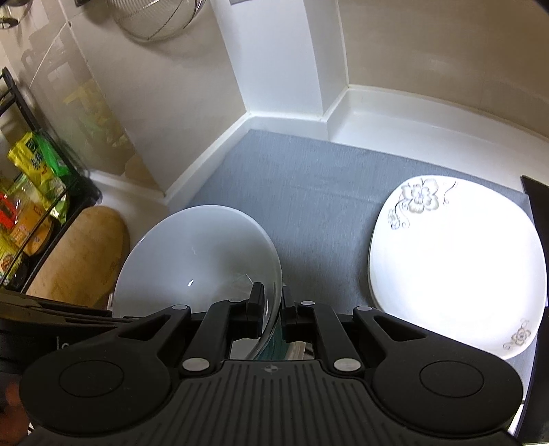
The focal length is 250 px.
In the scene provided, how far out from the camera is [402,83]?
391 millimetres

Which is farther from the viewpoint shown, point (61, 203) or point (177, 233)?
point (61, 203)

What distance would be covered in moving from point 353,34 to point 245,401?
525 mm

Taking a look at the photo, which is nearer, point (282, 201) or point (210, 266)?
point (210, 266)

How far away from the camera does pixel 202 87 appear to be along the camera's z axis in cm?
33.9

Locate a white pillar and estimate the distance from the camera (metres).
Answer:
[274, 69], 0.360 metres

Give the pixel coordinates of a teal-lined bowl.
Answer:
(274,343)

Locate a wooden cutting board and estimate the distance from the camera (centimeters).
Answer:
(75, 260), 35.3 centimeters

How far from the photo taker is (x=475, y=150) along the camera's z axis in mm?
339

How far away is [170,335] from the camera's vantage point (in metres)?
0.067

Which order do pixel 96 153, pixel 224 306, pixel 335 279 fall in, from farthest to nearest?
1. pixel 96 153
2. pixel 335 279
3. pixel 224 306

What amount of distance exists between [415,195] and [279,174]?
0.201 meters

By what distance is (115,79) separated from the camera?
21.9 cm

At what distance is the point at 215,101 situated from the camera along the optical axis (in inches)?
14.81

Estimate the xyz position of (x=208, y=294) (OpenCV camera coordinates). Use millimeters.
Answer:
(-46, 49, 172)

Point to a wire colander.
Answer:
[154,17]

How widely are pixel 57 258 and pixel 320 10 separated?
649 millimetres

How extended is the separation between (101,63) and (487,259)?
0.489m

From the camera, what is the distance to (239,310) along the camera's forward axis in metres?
0.094

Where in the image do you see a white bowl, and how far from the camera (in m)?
[195, 257], 0.171 m

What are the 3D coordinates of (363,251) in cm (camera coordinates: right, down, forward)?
(10.0, 3.0, 27.4)

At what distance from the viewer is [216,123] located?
39.4 centimetres
